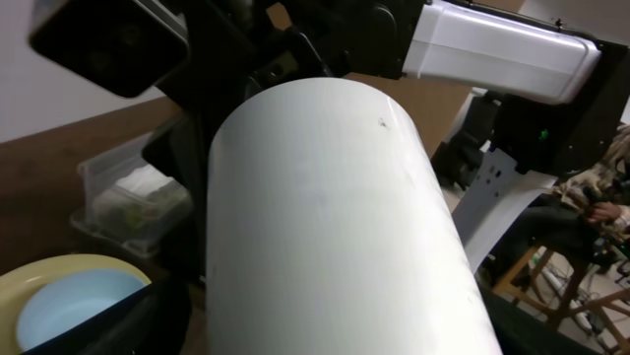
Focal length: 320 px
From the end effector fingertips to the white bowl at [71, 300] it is 42 centimeters.
